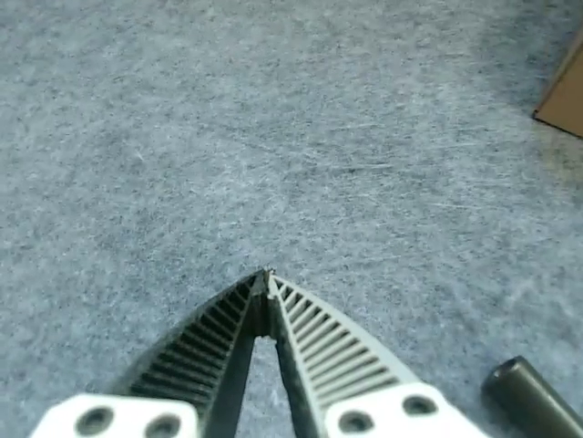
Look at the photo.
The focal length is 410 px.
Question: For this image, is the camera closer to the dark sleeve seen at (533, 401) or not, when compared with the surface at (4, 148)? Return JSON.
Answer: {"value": true}

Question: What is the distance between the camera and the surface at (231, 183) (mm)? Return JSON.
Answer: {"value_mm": 205}

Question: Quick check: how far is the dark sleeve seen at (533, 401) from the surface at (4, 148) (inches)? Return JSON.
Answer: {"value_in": 11.0}

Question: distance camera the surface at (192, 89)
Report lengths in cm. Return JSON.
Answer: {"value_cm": 23.4}

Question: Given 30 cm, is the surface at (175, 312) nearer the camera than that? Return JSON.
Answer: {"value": true}

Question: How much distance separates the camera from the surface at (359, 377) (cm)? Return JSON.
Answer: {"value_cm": 8.6}

